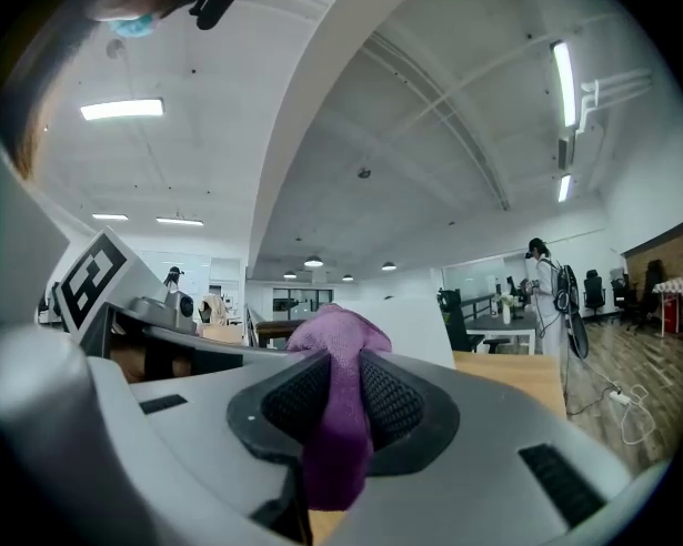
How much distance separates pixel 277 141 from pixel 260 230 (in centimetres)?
168.9

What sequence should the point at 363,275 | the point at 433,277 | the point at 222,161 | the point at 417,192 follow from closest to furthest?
the point at 222,161 → the point at 417,192 → the point at 433,277 → the point at 363,275

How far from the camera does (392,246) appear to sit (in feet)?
23.797

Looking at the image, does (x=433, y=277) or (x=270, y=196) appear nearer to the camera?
(x=270, y=196)

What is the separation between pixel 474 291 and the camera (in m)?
5.233

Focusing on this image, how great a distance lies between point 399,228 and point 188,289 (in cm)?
721.8

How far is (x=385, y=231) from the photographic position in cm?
605.8

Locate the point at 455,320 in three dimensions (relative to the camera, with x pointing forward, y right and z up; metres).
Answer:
(1.236, 0.971, -0.407)

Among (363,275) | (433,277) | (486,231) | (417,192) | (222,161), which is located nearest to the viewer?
(222,161)

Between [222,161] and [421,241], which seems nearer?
[222,161]

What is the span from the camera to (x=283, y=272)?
7409 mm

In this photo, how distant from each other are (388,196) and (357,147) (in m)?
1.776

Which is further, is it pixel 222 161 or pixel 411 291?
pixel 411 291

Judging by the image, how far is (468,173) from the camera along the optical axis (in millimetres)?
2835

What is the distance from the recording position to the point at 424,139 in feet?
7.210

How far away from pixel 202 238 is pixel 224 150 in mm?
3259

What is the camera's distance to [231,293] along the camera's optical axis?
5.476m

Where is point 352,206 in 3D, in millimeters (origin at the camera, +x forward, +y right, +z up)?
(4468, 308, 1848)

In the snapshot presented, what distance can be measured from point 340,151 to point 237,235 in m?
4.191

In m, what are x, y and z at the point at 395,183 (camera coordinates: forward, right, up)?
(3.469, 1.255, 2.061)

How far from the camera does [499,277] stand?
14.397 ft

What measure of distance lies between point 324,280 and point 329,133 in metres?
5.971

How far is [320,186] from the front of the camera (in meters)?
3.572
